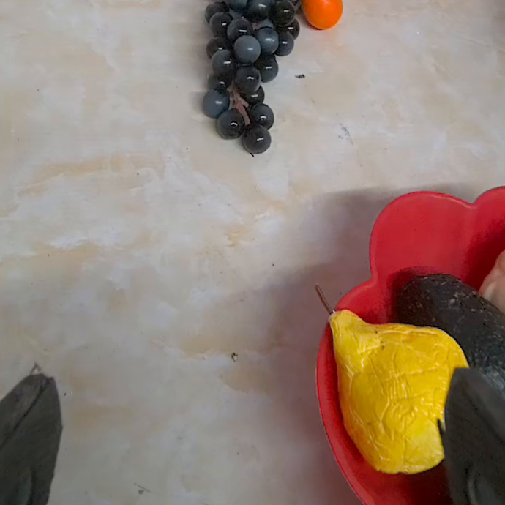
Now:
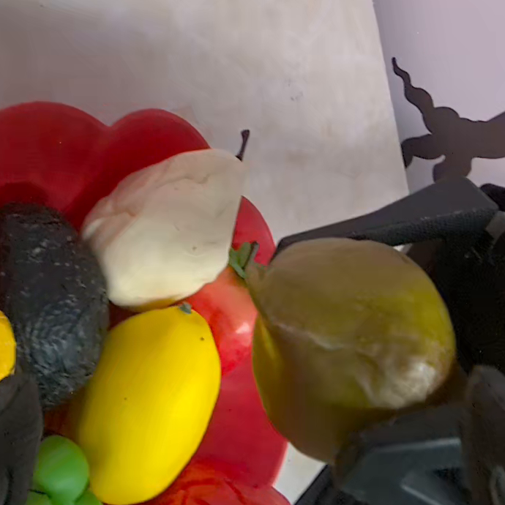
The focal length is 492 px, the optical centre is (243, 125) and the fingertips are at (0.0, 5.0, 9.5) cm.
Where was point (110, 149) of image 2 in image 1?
[480, 223]
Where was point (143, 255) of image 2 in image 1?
out of view
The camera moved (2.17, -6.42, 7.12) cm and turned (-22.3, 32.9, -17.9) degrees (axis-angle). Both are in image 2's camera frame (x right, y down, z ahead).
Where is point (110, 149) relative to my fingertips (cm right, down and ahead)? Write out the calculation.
Same point in image 1: (480, 223)
Lens distortion: small
Corrected for the turn = (480, 223) rotated by (22.3, -32.9, 17.9) degrees = (173, 46)
Parallax in y = 46 - 149 = -103 px
Pixels from centre = 46 - 125 = -79 px
Depth = (focal length * move down - pixels from centre * move ahead) / parallax = (492 * (-6.42) - (-79) * 7.12) / (-103) = (-3158.64 - (-562.48)) / (-103) = -2596.16 / (-103) = 25.2 cm
Right of the camera = (x - centre x) * depth / focal length = (110 - 243) * 25.2 / 492 = -6.8 cm
Down from the camera = (y - centre y) * depth / focal length = (149 - 125) * 25.2 / 492 = 1.2 cm
Offset = (right, down, depth) - fingertips = (-6.8, 1.2, 25.2) - (0.0, 5.0, 9.5) = (-6.8, -3.8, 15.7) cm
Between the fingers? no
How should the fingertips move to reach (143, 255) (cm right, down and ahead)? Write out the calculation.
Same point in image 1: out of view, so can't triangulate
Estimated depth: about 22.5 cm
Right of the camera: about -4.6 cm
Down from the camera: about 5.6 cm
Offset = (right, down, depth) - fingertips = (-4.6, 5.6, 22.5) - (0.0, 5.0, 9.5) = (-4.6, 0.6, 13.0) cm
Between the fingers? no
